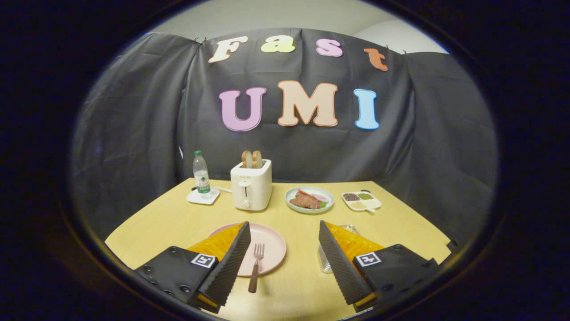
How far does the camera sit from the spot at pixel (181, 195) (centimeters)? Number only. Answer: 56.7
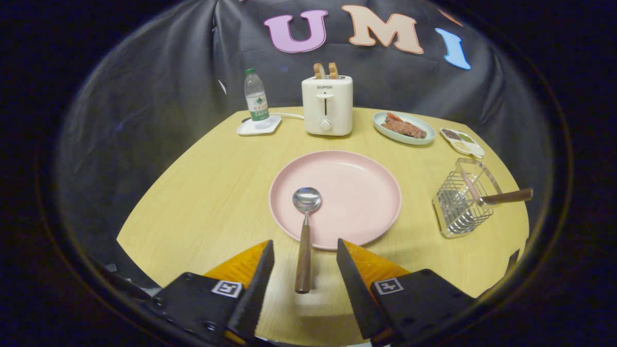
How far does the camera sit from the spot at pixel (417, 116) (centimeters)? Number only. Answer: 58.3
